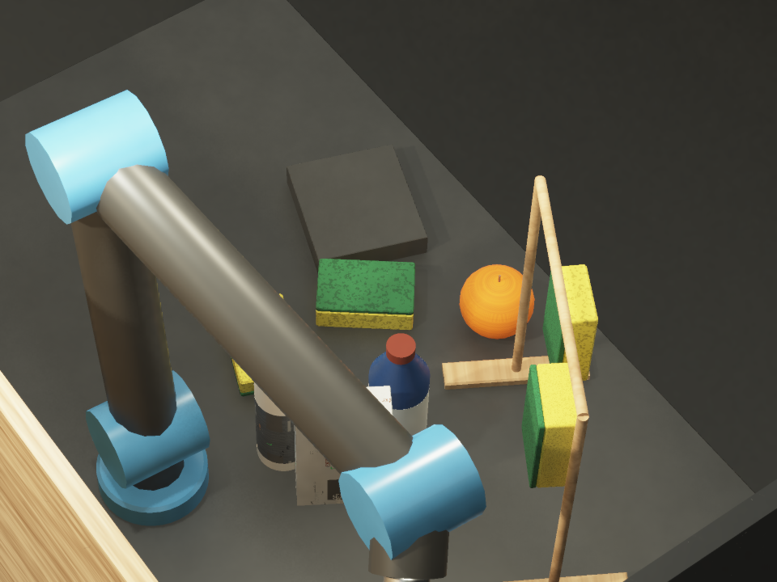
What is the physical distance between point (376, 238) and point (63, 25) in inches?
55.99

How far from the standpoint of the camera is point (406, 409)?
88.78 inches

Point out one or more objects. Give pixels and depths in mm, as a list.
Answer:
- sponge (548,424): 1991 mm

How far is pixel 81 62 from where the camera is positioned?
266.6 cm

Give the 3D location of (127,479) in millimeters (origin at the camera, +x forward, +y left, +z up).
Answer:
(2200, 262, -190)

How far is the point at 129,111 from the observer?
1.92 meters

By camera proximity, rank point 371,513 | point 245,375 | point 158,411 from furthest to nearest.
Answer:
point 245,375 → point 158,411 → point 371,513

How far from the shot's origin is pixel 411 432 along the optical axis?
2296 millimetres

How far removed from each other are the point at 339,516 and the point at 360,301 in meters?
0.26

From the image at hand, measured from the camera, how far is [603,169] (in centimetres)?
357.5

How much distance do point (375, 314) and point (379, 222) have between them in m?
0.13

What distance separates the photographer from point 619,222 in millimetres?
3511

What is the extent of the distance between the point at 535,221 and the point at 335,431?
0.40m

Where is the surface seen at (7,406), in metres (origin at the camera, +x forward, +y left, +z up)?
(1.813, 0.316, -0.096)

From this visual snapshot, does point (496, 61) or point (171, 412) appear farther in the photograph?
point (496, 61)

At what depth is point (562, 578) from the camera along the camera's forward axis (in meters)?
2.25

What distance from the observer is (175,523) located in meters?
2.29

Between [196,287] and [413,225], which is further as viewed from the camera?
[413,225]
